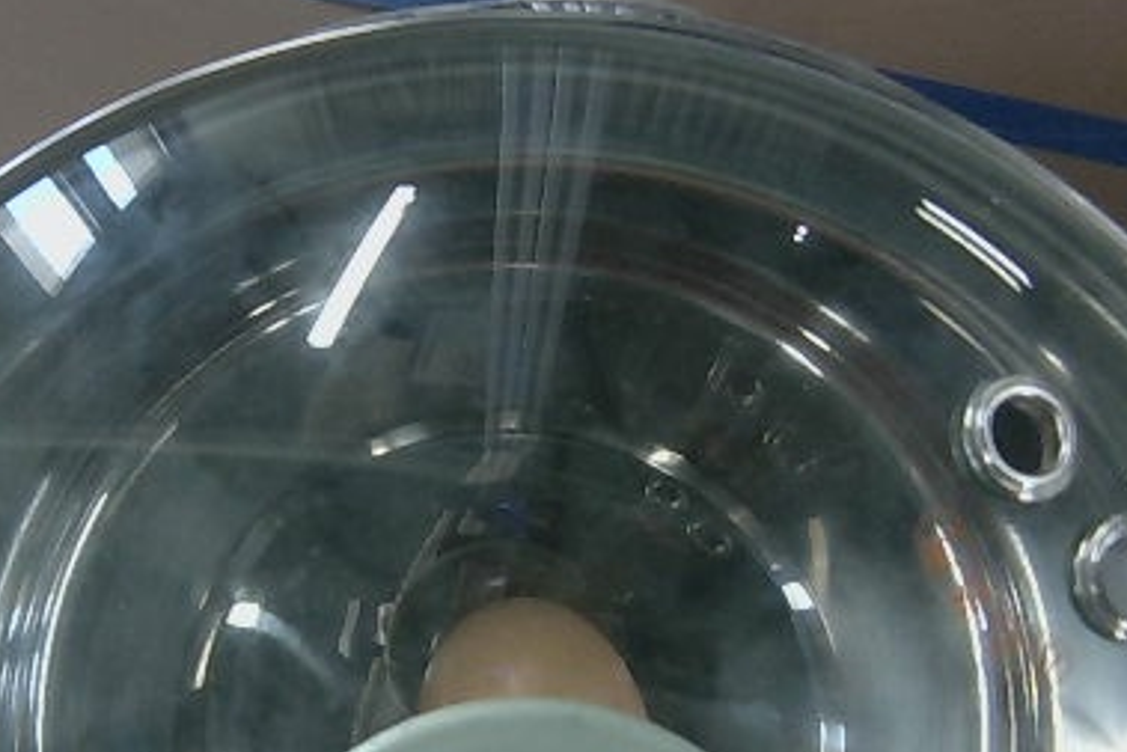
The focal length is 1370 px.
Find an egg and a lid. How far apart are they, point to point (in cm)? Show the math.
Egg: at (524, 655), depth ≈ 26.3 cm
Lid: at (150, 527), depth ≈ 25.9 cm
Difference across the image ≈ 7.5 cm
Depth difference = 26.3 − 25.9 = 0.4 cm
Total distance = √(difference across the image² + depth difference²) = √(7.5² + 0.4²) = 7.5 cm
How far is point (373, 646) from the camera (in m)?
0.280
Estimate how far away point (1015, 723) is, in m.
0.244
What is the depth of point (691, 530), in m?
0.276
